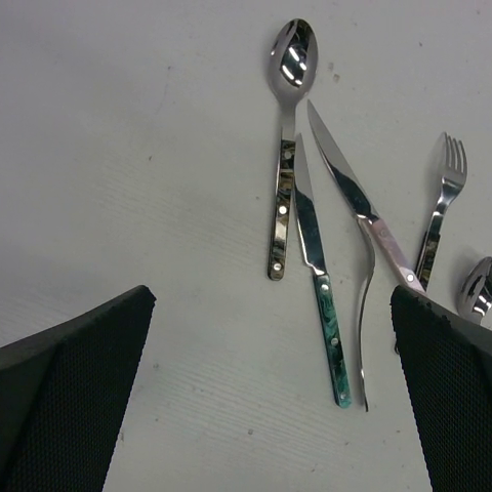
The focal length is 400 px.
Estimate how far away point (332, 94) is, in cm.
35.3
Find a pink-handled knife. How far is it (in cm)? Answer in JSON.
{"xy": [364, 205], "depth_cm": 35.1}
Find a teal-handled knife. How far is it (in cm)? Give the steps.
Location: (317, 276)
Edge pixels: (295, 158), (344, 407)
Size in pixels = √((344 - 295)² + (407 - 158)²) = 254 px
True size ≈ 21.3 cm
Distance from the camera = focal length × true size / size in pixels = 400 × 21.3 / 254 = 33.5 cm
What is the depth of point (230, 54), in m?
0.329
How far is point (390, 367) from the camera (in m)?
0.355
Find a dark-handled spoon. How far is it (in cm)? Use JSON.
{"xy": [284, 164], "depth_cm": 32.7}
